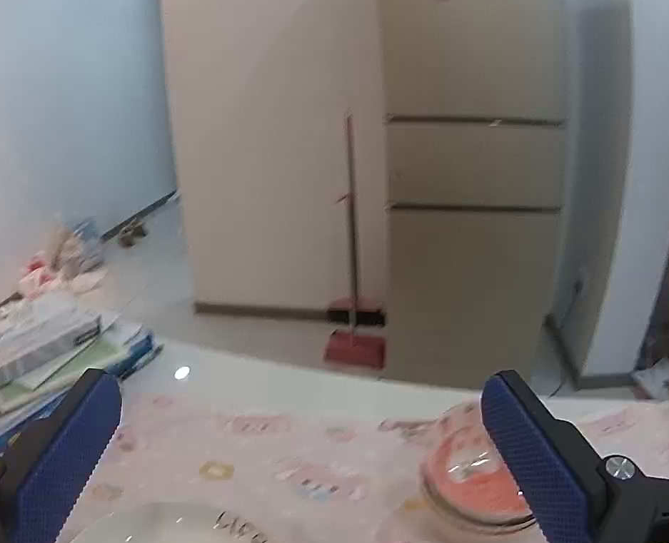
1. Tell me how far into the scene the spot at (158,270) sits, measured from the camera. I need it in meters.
Around 2.497 m.
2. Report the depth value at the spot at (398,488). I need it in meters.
Around 0.368 m.
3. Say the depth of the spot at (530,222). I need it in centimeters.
Around 112.4 cm.
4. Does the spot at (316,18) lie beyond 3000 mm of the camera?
No.
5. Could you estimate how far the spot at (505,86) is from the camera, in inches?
Around 39.0 in.
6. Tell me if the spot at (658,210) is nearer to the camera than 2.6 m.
Yes.
